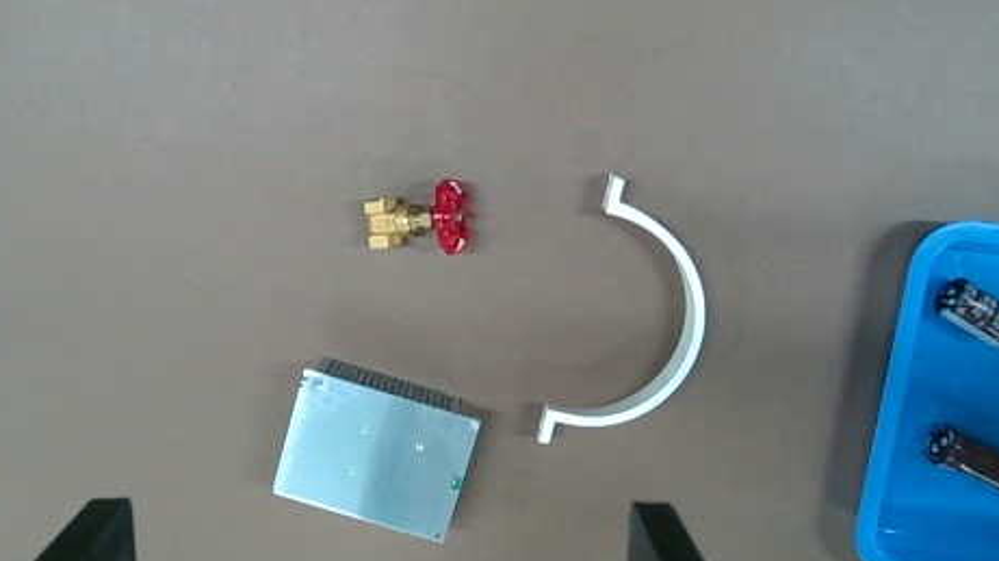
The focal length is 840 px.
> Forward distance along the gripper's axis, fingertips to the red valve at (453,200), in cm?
41.0 centimetres
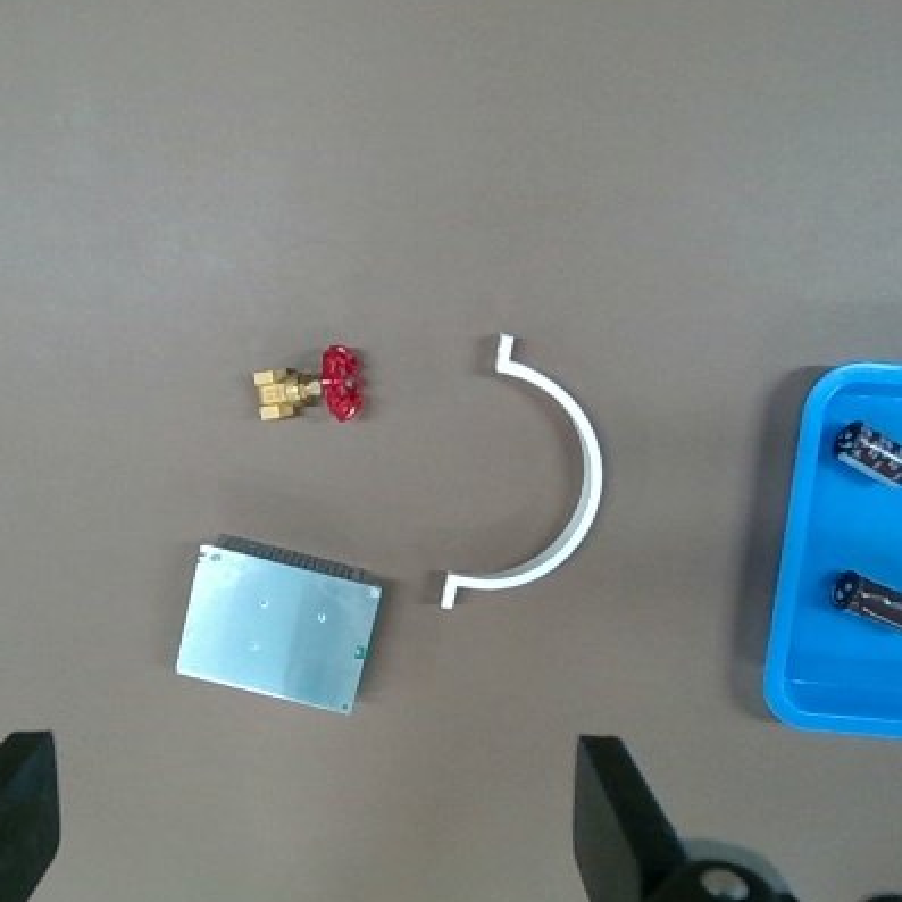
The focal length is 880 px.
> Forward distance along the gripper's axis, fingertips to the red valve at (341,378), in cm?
43.5 centimetres
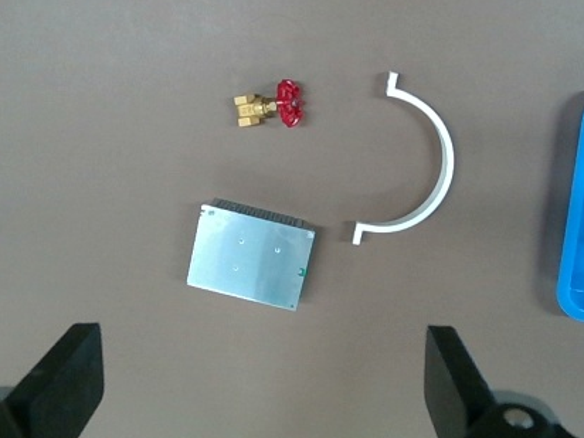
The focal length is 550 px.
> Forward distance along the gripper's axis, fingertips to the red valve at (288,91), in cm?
43.3 centimetres
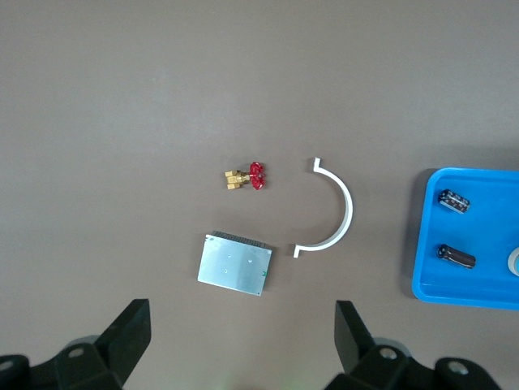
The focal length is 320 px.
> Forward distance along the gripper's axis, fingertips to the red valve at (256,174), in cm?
42.1 centimetres
